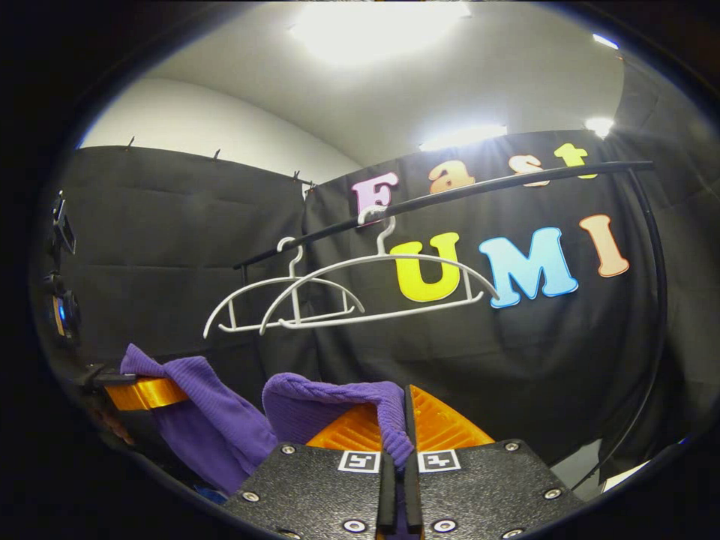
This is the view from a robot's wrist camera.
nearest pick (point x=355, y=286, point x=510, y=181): Point x=510, y=181.
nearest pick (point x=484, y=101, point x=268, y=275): Point x=268, y=275.
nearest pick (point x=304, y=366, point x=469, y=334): Point x=469, y=334.
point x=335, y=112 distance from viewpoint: 208.6 centimeters.
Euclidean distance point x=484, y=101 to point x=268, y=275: 281.5 centimeters.
